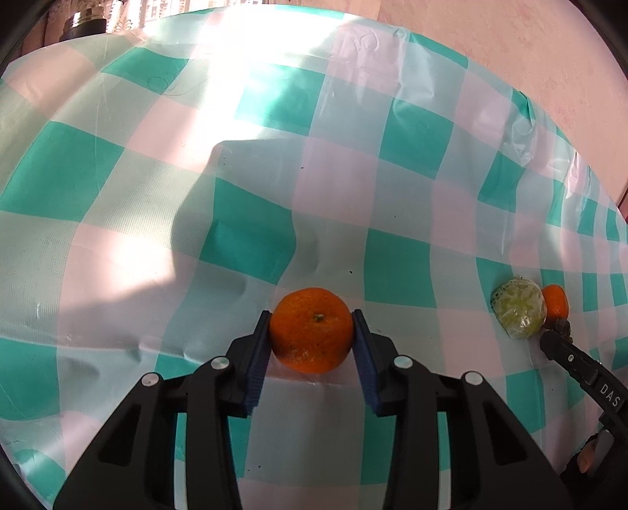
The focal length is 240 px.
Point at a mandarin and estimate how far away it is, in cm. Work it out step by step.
Pixel: (311, 330)
Edge pixels: (268, 329), (353, 332)
Size in pixels = √((353 − 268)² + (332 − 329)²) = 85 px
True size ≈ 3.7 cm
Depth = focal length × true size / size in pixels = 240 × 3.7 / 85 = 10.4 cm
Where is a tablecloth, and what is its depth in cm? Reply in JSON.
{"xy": [157, 220], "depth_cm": 8.5}
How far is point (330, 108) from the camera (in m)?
0.155
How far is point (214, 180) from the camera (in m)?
0.122
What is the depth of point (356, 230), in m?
0.171
